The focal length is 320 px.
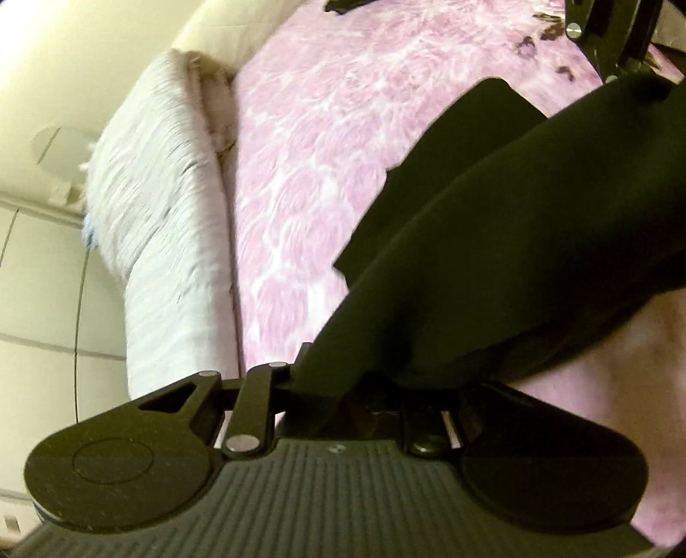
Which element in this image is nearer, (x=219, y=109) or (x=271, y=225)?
(x=271, y=225)

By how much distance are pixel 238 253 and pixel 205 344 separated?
0.21m

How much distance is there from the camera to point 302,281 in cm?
47.9

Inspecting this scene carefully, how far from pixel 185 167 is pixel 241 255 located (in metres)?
0.25

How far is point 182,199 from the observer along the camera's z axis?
2.035 ft

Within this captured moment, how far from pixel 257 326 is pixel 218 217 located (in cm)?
24.8

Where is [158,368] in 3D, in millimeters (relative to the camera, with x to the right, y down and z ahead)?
(-387, 192, 581)

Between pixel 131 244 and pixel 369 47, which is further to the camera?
pixel 131 244

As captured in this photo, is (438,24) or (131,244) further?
(131,244)

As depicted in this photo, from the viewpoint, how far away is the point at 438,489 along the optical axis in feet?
0.15

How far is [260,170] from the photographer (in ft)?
2.12

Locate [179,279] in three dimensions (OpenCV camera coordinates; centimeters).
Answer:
(-32.1, 0.2, 57.9)

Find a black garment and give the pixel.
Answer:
[493,241]

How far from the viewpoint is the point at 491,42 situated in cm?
31.2

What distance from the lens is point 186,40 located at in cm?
70.6

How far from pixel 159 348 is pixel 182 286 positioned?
0.513 ft

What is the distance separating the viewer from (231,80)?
900mm

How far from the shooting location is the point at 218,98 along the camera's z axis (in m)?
0.80
